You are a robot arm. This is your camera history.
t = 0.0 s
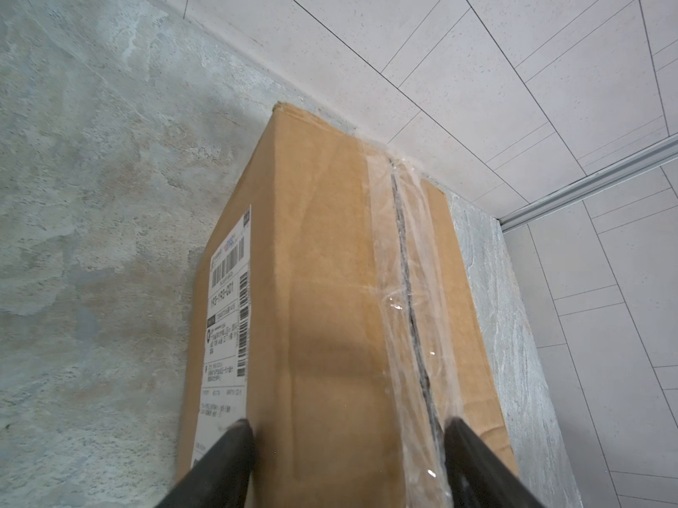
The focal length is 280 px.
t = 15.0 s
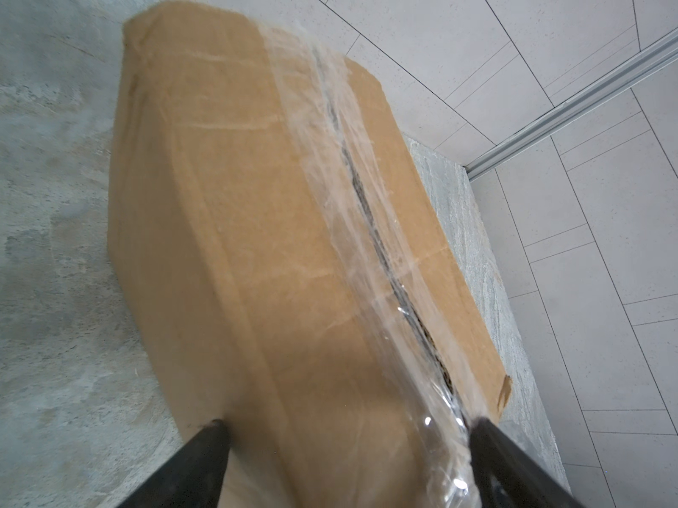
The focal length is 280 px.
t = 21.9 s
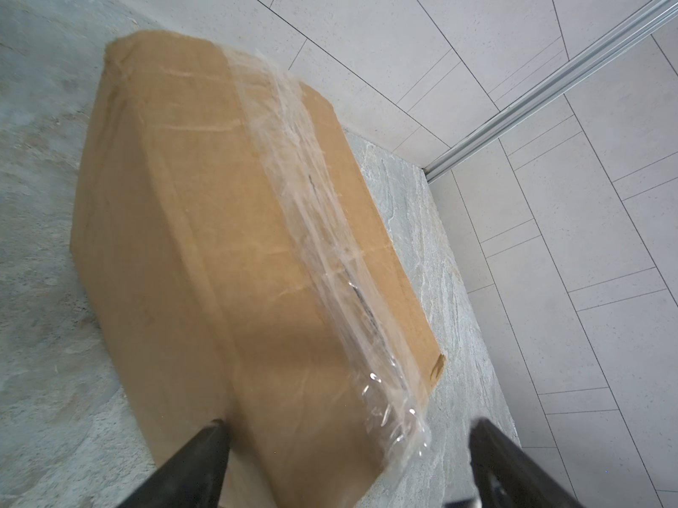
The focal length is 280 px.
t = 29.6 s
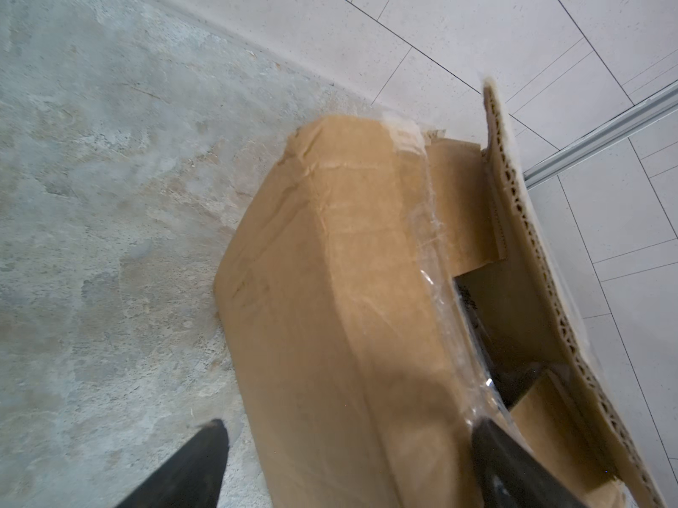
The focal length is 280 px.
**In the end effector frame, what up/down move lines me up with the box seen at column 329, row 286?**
4.8 centimetres up

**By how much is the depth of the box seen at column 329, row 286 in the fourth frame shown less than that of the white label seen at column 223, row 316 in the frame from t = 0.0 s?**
5.7 centimetres

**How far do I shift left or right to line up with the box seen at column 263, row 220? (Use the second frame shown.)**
2.5 centimetres left

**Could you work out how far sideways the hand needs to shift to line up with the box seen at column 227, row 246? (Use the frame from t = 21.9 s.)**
4.2 centimetres left

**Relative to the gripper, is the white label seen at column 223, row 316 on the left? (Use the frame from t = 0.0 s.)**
yes

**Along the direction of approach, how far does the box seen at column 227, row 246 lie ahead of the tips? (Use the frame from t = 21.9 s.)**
3.3 centimetres

